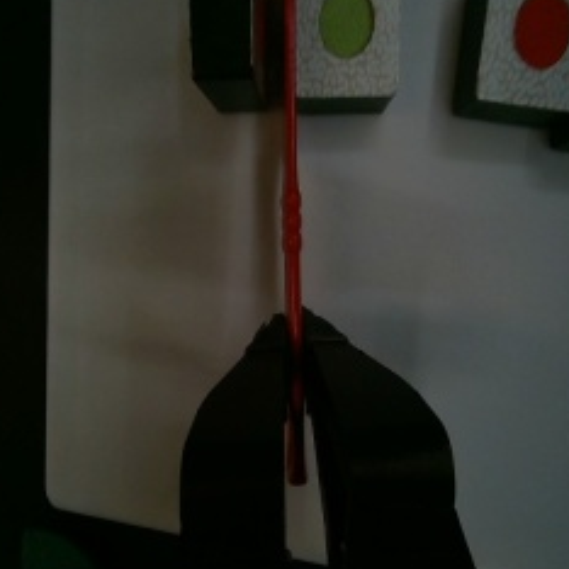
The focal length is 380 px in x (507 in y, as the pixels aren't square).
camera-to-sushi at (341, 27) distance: 13 cm.
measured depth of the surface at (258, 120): 16 cm.
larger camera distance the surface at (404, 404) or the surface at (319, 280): The surface at (319, 280).
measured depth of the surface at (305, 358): 12 cm.
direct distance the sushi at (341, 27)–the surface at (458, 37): 5 cm.
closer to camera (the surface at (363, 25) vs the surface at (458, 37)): The surface at (363, 25).
